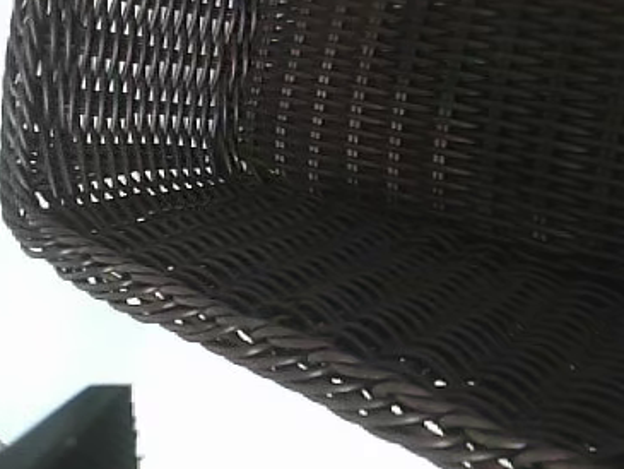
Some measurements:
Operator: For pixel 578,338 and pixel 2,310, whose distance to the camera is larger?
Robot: Pixel 2,310
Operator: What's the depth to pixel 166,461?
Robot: Roughly 0.404 metres
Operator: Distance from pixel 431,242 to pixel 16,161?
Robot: Roughly 0.158 metres
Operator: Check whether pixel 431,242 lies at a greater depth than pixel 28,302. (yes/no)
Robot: No
